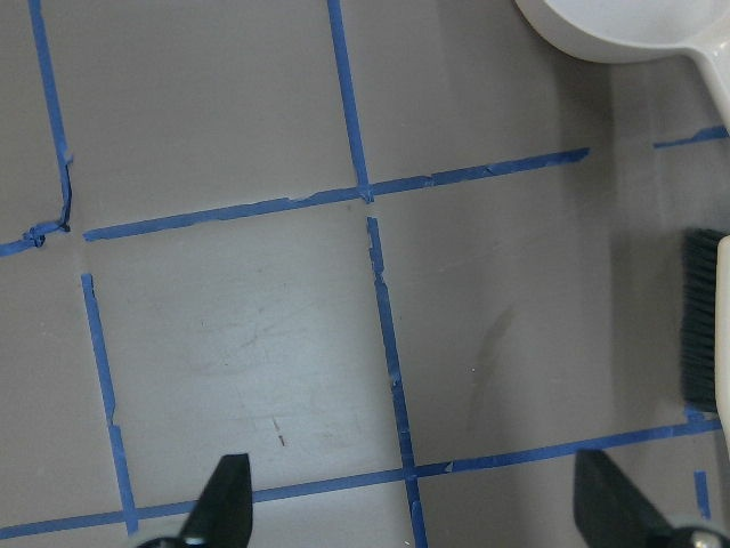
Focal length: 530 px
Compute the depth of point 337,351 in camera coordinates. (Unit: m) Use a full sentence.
The camera sees point 337,351 at a depth of 0.437 meters.

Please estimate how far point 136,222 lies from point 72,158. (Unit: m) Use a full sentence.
The straight-line distance between point 136,222 and point 72,158 is 0.073 meters.

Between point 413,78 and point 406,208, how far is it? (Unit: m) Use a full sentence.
distance from point 406,208 to point 413,78 is roughly 0.104 meters

